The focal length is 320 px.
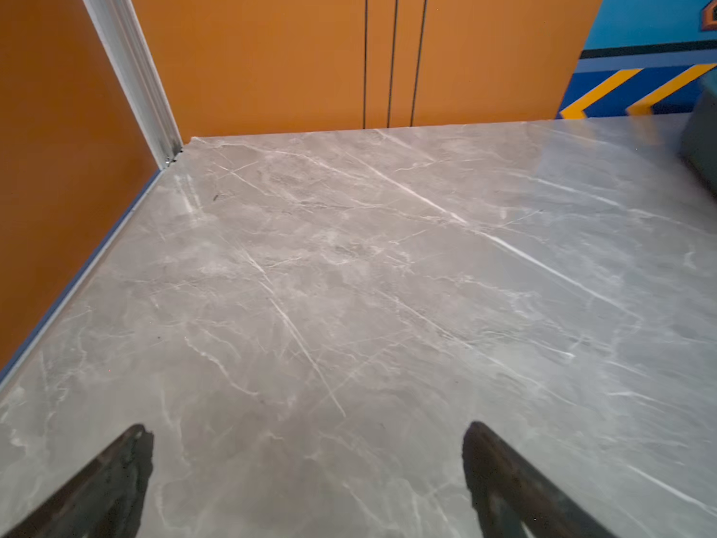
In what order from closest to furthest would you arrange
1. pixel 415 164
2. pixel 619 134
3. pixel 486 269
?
pixel 486 269 → pixel 415 164 → pixel 619 134

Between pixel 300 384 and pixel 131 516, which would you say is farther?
pixel 300 384

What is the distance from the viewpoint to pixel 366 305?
0.29 meters

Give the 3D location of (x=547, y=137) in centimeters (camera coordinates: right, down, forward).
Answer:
(24.7, -16.5, 47.3)

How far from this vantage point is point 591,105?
0.51m

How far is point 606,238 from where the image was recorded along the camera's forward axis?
0.34 meters

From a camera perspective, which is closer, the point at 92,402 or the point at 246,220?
the point at 92,402

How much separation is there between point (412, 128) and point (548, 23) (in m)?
0.19

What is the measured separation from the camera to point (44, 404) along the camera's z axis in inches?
8.62

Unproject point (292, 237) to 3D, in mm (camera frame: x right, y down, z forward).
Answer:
(-74, -33, 343)

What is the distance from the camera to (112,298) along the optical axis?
0.939 ft

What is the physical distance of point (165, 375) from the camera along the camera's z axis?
238mm

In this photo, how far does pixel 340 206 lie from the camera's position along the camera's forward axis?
0.38 meters

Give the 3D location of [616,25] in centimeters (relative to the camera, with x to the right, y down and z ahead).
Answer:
(31.2, -28.2, 44.6)

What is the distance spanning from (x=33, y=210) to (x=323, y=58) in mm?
398

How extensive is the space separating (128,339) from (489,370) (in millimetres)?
295

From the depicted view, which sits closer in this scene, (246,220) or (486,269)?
(486,269)

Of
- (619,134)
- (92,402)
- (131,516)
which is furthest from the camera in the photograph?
(619,134)

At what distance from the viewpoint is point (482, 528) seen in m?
0.10

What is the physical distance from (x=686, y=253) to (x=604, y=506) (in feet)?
0.79

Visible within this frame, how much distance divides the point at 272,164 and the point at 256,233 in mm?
141

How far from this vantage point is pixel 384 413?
227 mm

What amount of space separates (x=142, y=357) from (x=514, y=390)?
28.5 cm
